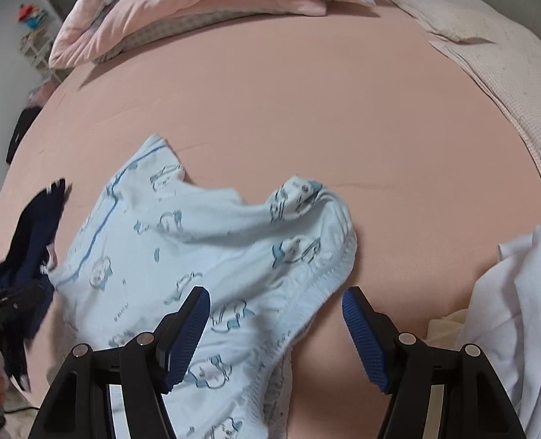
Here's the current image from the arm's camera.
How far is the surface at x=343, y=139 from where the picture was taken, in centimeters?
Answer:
Roughly 22.6cm from the viewpoint.
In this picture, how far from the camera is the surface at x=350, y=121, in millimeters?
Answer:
235mm.
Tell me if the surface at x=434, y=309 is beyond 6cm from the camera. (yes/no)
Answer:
Yes
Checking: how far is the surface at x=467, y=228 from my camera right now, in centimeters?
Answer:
Its depth is about 16.3cm.
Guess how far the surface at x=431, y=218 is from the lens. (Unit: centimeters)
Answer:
It's roughly 17.6cm from the lens.
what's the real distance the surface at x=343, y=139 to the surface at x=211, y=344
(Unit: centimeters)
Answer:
Close to 22.0cm.
